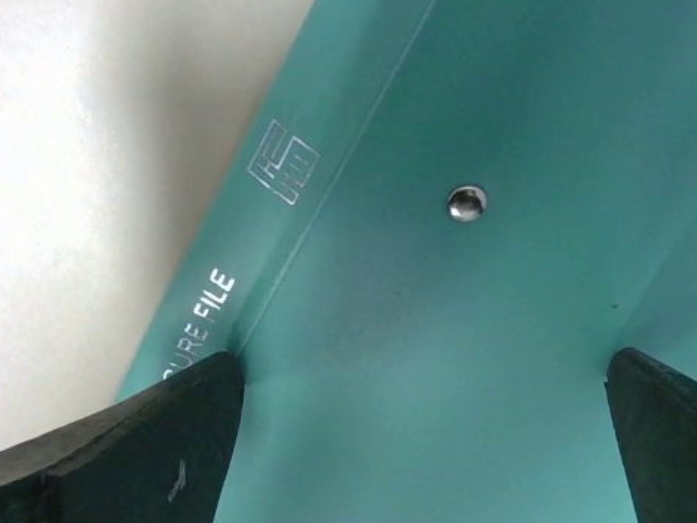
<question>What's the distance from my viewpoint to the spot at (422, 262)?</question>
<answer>13.1 centimeters.</answer>
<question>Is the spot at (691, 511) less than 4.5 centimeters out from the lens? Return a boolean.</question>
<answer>False</answer>
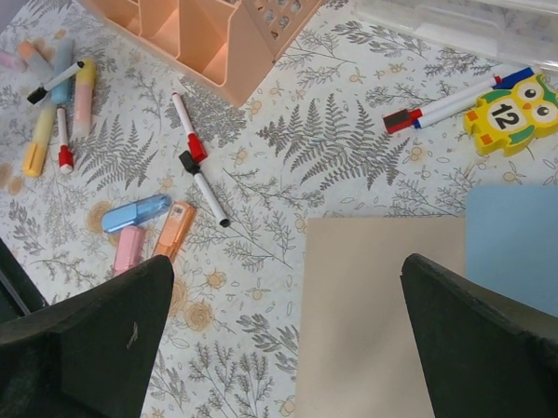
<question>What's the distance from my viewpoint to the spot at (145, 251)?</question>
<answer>44.0 centimeters.</answer>
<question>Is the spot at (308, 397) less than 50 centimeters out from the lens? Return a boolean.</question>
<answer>True</answer>
